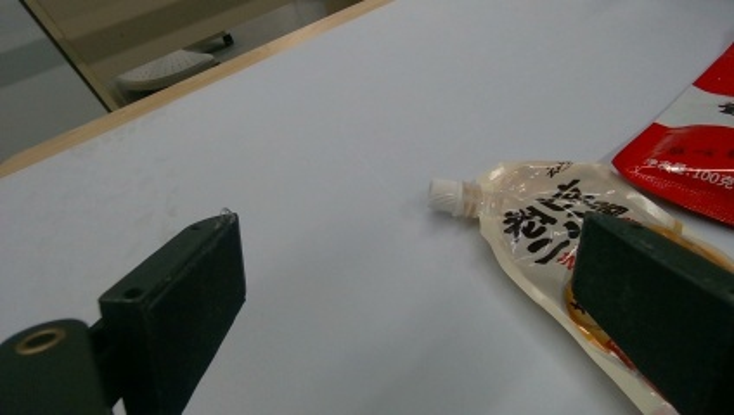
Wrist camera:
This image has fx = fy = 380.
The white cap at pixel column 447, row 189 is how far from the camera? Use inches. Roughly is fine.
8
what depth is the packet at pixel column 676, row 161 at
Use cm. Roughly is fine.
19
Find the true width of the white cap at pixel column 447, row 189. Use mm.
17
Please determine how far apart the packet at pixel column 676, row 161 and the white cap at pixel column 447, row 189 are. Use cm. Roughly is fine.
12
